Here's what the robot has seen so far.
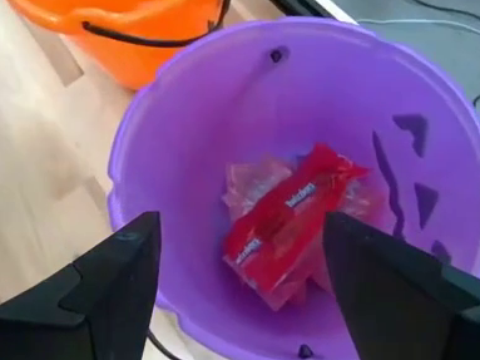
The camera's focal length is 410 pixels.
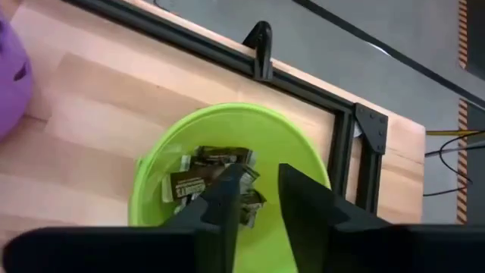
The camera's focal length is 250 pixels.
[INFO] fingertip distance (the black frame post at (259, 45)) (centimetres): 23.8
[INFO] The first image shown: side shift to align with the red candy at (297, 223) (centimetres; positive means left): -4.8
